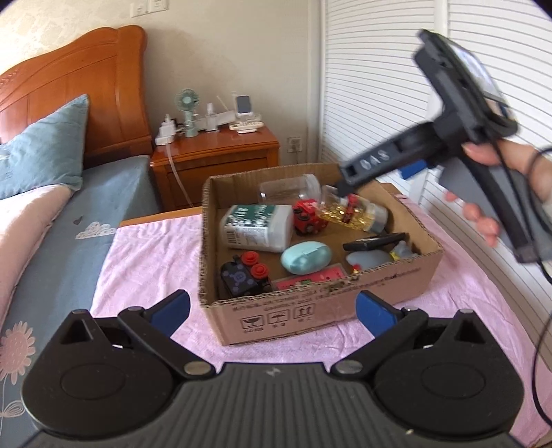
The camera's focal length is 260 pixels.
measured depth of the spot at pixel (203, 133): 101.6 cm
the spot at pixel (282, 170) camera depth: 40.9 cm
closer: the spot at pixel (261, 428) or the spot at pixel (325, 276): The spot at pixel (261, 428)
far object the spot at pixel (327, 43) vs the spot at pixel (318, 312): The spot at pixel (327, 43)
